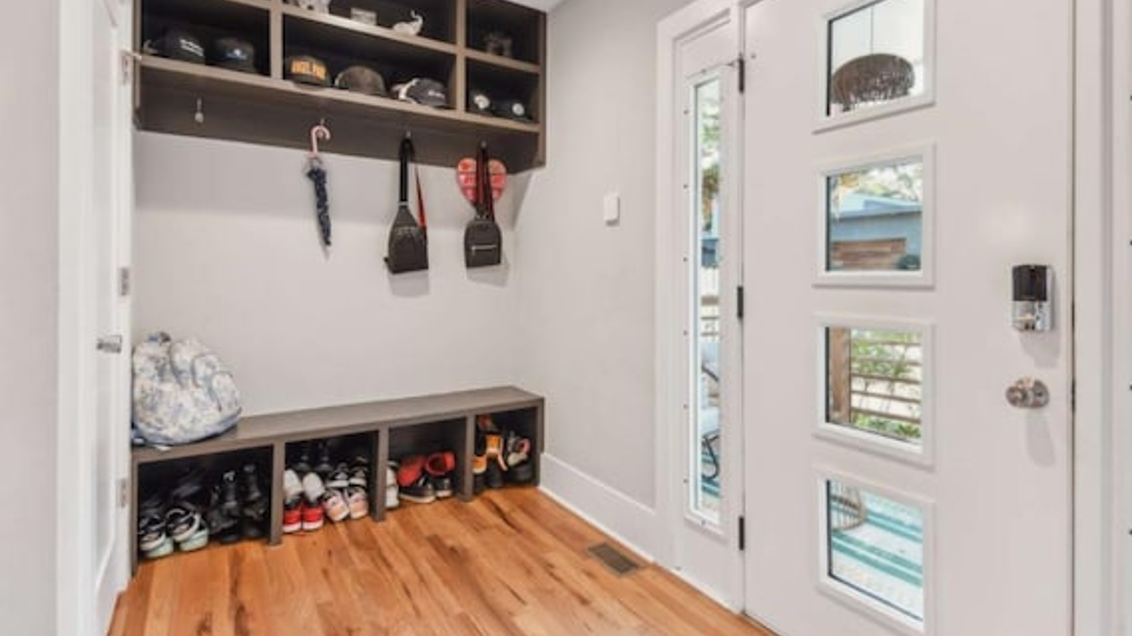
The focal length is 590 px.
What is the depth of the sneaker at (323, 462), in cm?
271.9
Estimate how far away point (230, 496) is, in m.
2.445
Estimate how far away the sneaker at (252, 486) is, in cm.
251.2
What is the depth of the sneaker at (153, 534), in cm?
225.4
